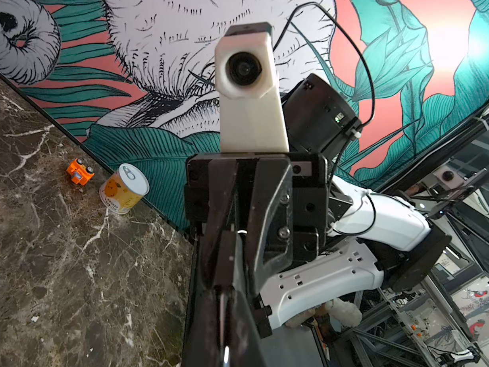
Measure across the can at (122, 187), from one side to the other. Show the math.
Real size ~ 7.0 cm
Opposite edges: (110, 176), (137, 201)
Size in the image = sqrt((137 - 110)**2 + (201 - 176)**2) = 37 px
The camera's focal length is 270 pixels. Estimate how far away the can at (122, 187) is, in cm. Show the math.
Depth = focal length * real size / size in the image = 270 * 7.0 / 37 = 51.1 cm
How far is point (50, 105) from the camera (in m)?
0.632
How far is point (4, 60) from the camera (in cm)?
59.6
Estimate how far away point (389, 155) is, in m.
0.704
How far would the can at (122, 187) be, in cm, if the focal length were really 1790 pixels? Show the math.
Depth = focal length * real size / size in the image = 1790 * 7.0 / 37 = 338.6 cm
